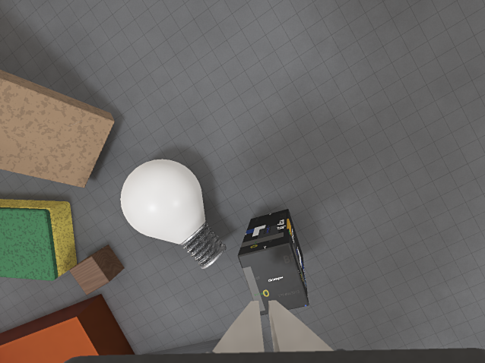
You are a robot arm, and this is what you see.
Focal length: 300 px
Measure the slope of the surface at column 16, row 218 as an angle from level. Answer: 0 deg
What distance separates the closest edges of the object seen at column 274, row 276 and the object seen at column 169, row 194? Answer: 0.8 in
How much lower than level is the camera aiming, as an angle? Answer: 76 deg
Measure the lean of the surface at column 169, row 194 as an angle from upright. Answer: 53 deg
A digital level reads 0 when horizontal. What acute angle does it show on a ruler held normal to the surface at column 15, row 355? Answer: 90 deg
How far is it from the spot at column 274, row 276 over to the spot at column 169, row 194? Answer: 3.4 in
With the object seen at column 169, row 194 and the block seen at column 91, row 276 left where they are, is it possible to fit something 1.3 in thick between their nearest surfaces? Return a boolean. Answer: true
